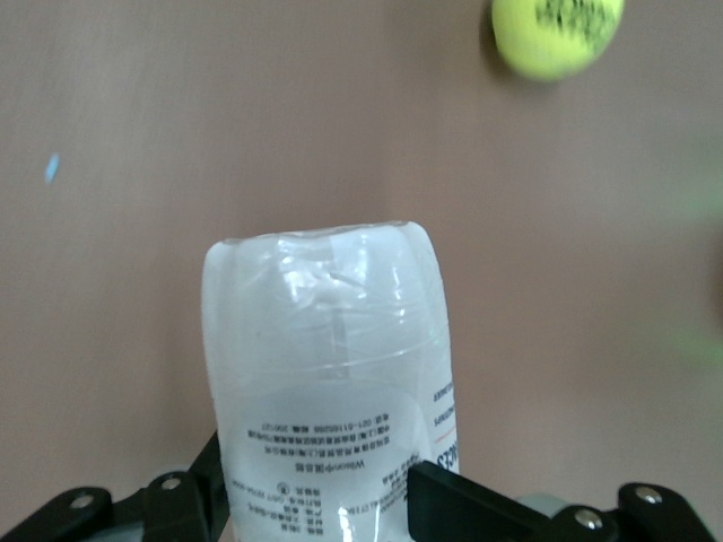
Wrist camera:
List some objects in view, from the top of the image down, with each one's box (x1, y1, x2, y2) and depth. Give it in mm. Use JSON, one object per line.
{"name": "yellow tennis ball", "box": [491, 0, 625, 81], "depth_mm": 235}
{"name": "small blue scrap", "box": [45, 154, 59, 185], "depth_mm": 196}

